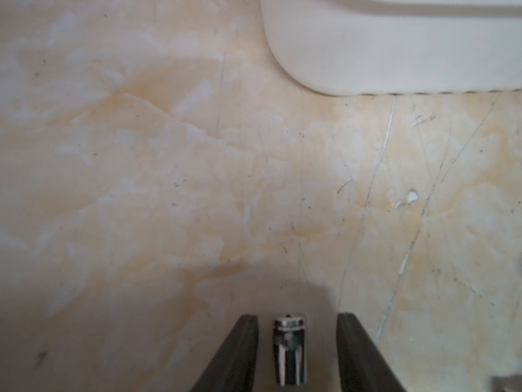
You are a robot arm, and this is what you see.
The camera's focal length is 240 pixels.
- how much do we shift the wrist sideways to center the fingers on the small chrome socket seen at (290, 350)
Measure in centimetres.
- 0.2 centimetres left.
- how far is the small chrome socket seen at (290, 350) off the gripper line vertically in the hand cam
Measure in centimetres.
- Offset is 0.4 centimetres down.
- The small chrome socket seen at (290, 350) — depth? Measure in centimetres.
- About 9.1 centimetres.
